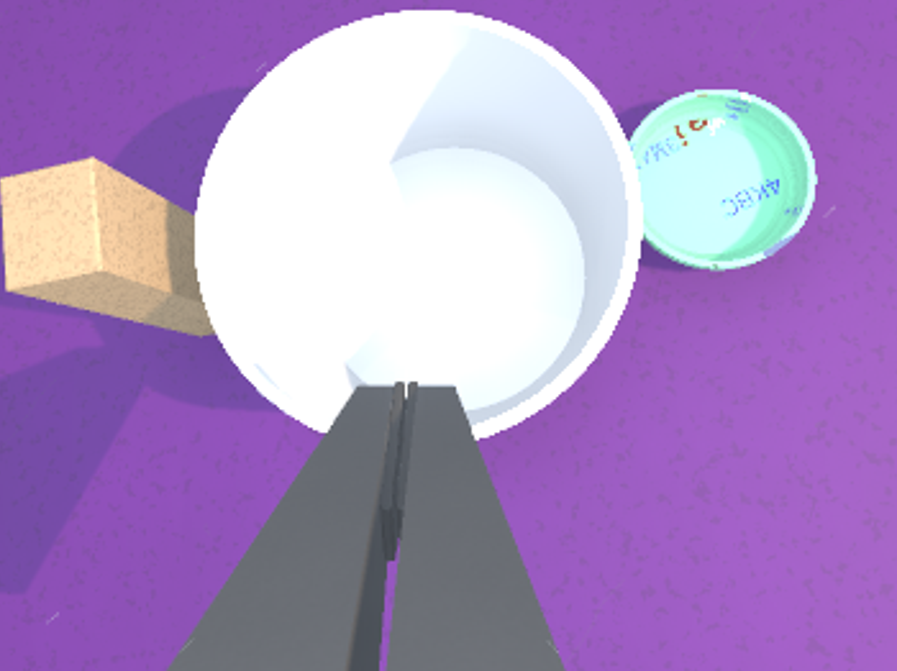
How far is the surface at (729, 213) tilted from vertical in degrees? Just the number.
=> 90
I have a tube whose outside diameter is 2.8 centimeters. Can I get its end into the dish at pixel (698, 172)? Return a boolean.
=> True
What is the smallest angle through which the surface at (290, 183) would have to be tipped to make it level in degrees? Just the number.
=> 85
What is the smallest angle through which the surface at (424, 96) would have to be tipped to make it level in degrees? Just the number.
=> 85
